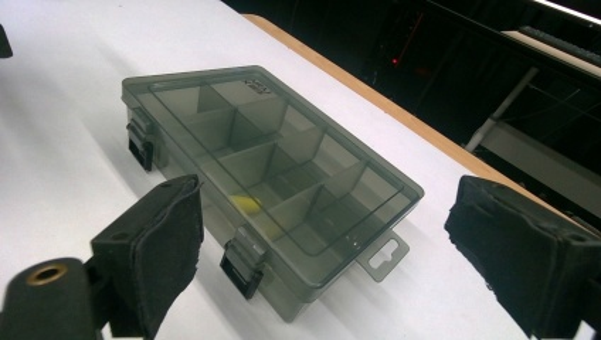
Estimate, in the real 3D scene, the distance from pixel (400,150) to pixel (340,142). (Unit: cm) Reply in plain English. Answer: The distance separating pixel (400,150) and pixel (340,142) is roughly 12.7 centimeters.
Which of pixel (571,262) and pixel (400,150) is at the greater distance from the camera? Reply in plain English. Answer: Comparing how far pixel (571,262) and pixel (400,150) are from the camera, the farther is pixel (400,150).
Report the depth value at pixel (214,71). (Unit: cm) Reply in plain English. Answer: Looking through the camera, pixel (214,71) is about 27.0 centimeters away.
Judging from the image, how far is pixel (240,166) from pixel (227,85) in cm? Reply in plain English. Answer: The Euclidean distance from pixel (240,166) to pixel (227,85) measures 10.2 centimeters.
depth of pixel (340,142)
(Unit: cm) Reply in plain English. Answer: Pixel (340,142) sits 26.2 centimeters from the camera.
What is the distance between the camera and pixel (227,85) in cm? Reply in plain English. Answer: Measured from the camera, pixel (227,85) is 27.8 centimeters away.
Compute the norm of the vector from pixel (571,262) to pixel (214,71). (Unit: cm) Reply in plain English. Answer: The distance separating pixel (571,262) and pixel (214,71) is roughly 26.8 centimeters.
